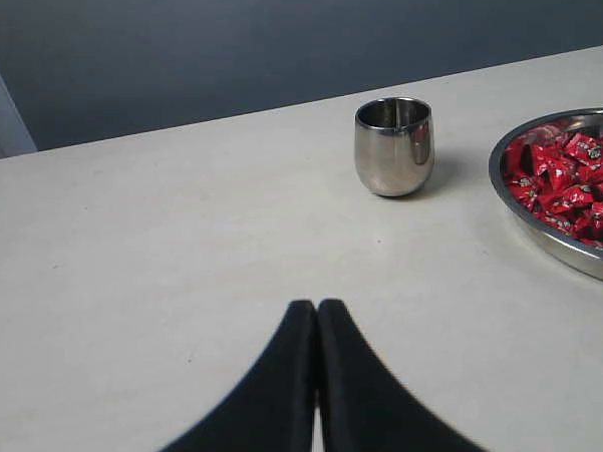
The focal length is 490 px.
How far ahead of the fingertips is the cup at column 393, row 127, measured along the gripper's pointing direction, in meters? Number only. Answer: 0.38
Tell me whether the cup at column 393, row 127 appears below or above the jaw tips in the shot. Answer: Above.
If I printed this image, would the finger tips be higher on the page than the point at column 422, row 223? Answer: No.
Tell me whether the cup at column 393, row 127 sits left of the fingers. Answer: No.
